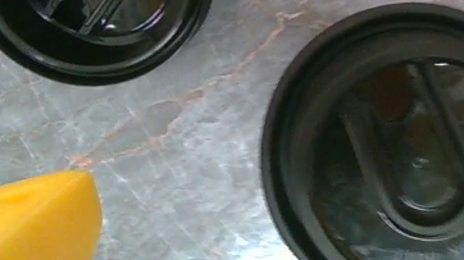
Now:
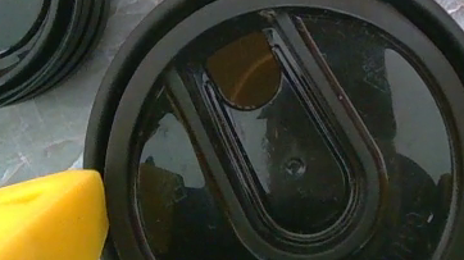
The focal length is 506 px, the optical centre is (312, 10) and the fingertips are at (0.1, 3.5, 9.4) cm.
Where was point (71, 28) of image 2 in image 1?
[194, 16]
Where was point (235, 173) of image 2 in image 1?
[380, 167]
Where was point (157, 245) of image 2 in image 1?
[325, 209]
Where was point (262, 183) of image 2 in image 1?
[396, 174]
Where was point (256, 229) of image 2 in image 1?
[392, 205]
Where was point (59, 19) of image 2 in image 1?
[189, 9]
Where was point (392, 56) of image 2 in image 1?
out of view
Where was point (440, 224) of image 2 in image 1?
out of view
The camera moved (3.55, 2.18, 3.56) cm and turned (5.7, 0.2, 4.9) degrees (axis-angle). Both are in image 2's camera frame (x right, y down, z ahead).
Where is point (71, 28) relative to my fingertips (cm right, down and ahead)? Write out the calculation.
In image 1: (194, 16)
Lens distortion: small
With the camera's turn undone = (194, 16) rotated by (-5.7, -0.2, -4.9) degrees = (194, 77)
Disparity in x = 194 - 71 = 123 px
Pixels from centre = 194 - 312 = -118 px
Depth = (focal length · move right - pixels from centre · move ahead) / disparity = (506 · 3.55 - (-118) · 3.56) / 123 = (1796.3 - (-420.08)) / 123 = 2216.38 / 123 = 18.0 cm
Right of the camera = (x - centre x) · depth / focal length = (71 - 312) · 18.0 / 506 = -8.6 cm
Down from the camera = (y - centre y) · depth / focal length = (28 - 10) · 18.0 / 506 = 0.6 cm
Offset = (right, down, depth) - fingertips = (-8.6, 0.6, 18.0) - (0.1, 3.5, 9.4) = (-8.7, -2.9, 8.6) cm
If I closed now, would that point be between the fingertips? no
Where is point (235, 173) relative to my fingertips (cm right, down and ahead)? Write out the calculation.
In image 1: (380, 167)
Lens distortion: small
With the camera's turn undone = (380, 167) rotated by (-5.7, -0.2, -4.9) degrees = (396, 217)
Disparity in x = 396 - 235 = 161 px
Pixels from centre = 396 - 312 = 84 px
Depth = (focal length · move right - pixels from centre · move ahead) / disparity = (506 · 3.55 - 84 · 3.56) / 161 = (1796.3 - 299.04) / 161 = 1497.26 / 161 = 9.3 cm
Right of the camera = (x - centre x) · depth / focal length = (235 - 312) · 9.3 / 506 = -1.4 cm
Down from the camera = (y - centre y) · depth / focal length = (173 - 10) · 9.3 / 506 = 3.0 cm
Offset = (right, down, depth) - fingertips = (-1.4, 3.0, 9.3) - (0.1, 3.5, 9.4) = (-1.5, -0.5, -0.1) cm
If I closed now, would that point be between the fingertips? yes
